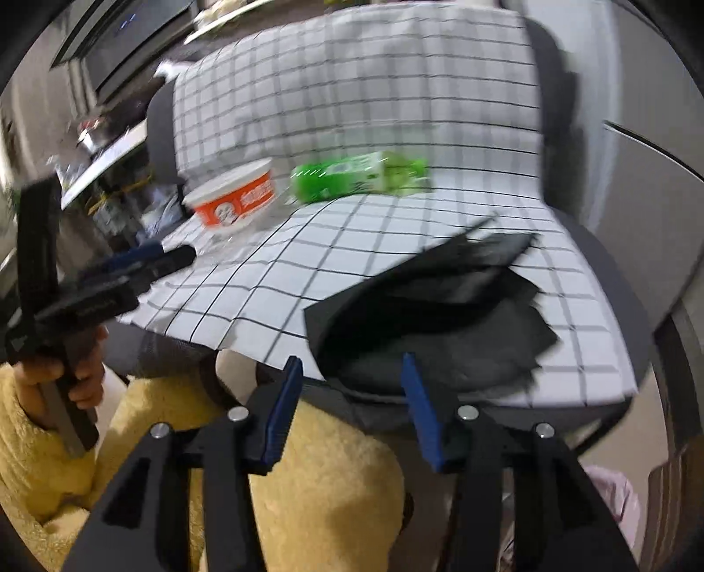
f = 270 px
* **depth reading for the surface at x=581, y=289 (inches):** 7.7
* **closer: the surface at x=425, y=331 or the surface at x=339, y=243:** surface at x=425, y=331
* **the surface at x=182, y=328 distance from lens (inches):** 9.3
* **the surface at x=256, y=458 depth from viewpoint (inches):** 2.5
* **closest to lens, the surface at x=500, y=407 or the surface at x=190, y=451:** surface at x=190, y=451
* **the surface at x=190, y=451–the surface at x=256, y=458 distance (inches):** 0.9
